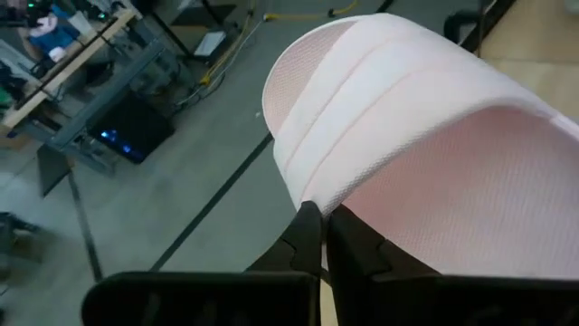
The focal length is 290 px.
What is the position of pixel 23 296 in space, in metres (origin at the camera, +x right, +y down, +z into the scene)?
(-1.981, 0.962, 2.149)

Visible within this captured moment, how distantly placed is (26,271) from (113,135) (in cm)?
130.7

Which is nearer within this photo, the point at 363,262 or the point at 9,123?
the point at 363,262

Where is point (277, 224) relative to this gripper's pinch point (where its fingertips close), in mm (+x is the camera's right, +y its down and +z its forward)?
(-87, 283, 1424)

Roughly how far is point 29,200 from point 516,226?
4.125 m

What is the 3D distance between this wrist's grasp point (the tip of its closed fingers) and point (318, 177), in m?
0.015

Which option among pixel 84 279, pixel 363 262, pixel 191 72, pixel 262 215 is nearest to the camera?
pixel 363 262

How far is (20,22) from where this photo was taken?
2.107 metres

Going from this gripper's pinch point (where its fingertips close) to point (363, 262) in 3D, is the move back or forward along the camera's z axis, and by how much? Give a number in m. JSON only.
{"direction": "back", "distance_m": 0.046}

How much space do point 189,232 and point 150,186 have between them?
26.59 inches

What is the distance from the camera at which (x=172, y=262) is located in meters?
1.701

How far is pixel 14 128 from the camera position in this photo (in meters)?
2.093

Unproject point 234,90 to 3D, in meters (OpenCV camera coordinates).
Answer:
(-0.485, -0.645, 2.484)

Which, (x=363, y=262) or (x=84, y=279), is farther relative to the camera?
(x=84, y=279)

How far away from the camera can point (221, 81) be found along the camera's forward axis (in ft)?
8.737

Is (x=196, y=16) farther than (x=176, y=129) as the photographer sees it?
Yes

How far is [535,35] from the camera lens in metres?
0.492

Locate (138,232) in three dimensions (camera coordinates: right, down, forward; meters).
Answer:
(-1.043, 0.449, 1.985)

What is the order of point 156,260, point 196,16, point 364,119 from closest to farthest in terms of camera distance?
point 364,119 → point 156,260 → point 196,16

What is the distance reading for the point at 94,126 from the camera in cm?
218.2

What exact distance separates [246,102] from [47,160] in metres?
2.773

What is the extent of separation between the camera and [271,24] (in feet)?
9.543

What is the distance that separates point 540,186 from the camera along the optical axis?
121 mm

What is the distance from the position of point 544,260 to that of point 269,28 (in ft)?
10.217

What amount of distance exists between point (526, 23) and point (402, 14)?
1874 millimetres

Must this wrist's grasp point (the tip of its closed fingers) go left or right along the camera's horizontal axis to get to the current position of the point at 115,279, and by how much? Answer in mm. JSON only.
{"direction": "left", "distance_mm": 31}

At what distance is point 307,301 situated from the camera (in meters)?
0.035
